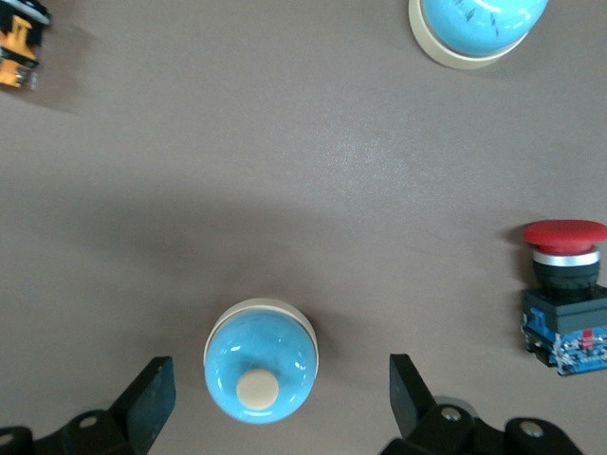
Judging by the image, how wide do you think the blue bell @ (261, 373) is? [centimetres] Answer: 5.8 centimetres
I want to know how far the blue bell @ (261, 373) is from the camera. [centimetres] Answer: 17.6 centimetres
